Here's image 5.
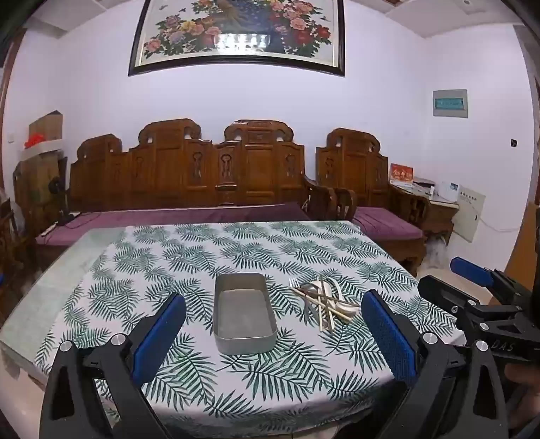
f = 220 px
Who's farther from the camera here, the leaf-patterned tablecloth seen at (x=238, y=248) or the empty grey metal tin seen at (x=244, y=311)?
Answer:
leaf-patterned tablecloth
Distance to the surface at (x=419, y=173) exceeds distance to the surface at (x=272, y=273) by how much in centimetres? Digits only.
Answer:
122.9
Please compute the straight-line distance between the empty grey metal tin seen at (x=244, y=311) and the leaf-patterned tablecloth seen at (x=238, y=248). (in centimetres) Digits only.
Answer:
31.3
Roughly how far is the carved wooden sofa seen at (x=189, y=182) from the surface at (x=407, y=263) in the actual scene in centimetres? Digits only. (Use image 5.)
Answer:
173.5
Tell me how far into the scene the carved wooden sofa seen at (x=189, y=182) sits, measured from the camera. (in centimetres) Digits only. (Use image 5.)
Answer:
153.8
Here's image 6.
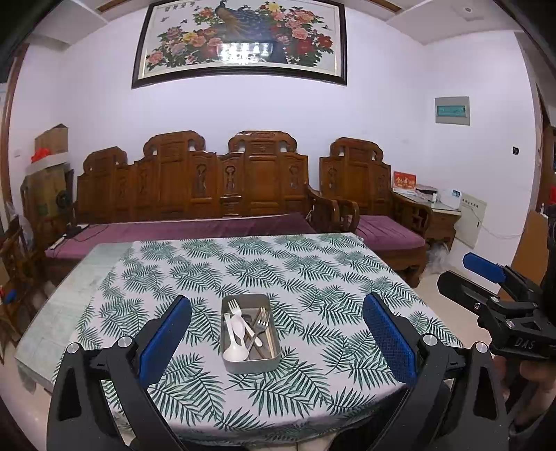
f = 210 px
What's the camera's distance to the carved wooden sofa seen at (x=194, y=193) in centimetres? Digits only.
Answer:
151.4
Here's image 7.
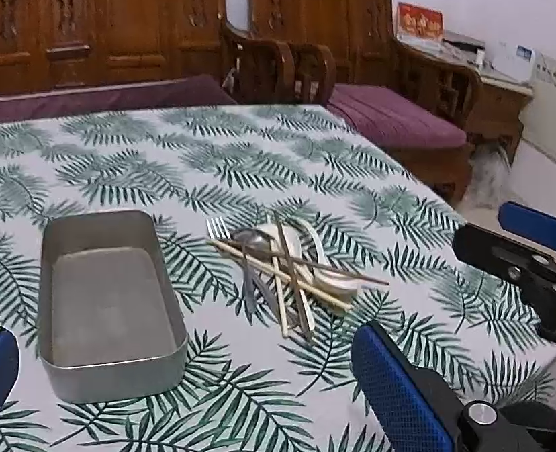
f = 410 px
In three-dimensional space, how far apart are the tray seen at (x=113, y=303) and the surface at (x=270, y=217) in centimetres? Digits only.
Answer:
25.5
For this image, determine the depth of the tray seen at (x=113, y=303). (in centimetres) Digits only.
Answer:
39.1
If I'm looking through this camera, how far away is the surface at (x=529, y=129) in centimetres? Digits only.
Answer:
171.1
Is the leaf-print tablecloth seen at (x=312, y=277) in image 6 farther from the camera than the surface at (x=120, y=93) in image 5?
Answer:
no
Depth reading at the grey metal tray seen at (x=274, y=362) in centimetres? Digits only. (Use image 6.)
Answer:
37.6
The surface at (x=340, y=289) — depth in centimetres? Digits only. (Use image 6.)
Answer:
65.8
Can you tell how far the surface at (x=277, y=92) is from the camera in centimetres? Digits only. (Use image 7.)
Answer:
107.5
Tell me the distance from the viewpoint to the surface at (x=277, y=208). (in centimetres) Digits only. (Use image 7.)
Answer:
59.4
